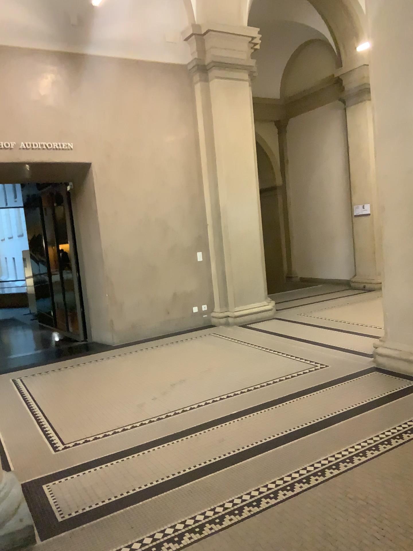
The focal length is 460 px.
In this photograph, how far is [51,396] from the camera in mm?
4652

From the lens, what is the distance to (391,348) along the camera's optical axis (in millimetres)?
4582

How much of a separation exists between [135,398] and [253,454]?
1654 millimetres

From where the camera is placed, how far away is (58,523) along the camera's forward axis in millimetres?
2529

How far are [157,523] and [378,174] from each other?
3759mm

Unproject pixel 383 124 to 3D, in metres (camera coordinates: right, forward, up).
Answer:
(1.73, 4.48, 1.41)

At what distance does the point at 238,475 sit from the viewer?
288cm

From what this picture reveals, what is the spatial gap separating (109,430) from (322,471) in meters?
1.77

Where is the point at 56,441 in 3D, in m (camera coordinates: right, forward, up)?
(-1.17, 3.60, -1.35)

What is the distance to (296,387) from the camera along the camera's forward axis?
14.1ft

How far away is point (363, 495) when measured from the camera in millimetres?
2566

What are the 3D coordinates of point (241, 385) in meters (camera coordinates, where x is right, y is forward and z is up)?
(0.35, 4.54, -1.15)

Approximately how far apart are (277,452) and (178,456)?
2.26ft

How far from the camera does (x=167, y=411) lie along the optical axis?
405 cm

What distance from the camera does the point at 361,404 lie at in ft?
12.3

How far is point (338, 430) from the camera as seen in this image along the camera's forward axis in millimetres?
3350
